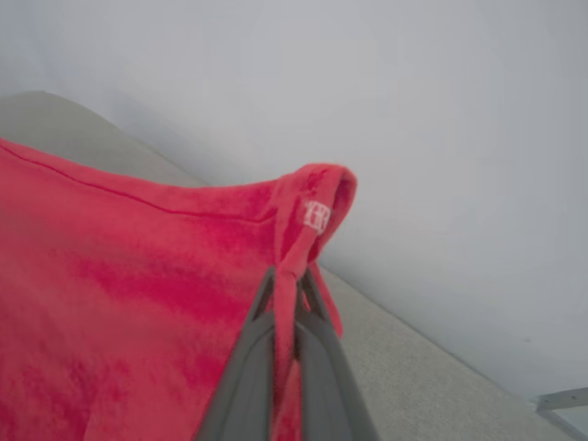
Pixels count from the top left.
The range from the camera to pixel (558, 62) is 23.0 cm.
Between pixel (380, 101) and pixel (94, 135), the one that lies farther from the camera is pixel (94, 135).
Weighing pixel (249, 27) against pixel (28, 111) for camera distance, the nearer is pixel (249, 27).
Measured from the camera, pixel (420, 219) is 39.4 cm away.
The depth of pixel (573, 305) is 35.4 cm.
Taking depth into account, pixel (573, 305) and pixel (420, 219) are 19.5 cm apart.
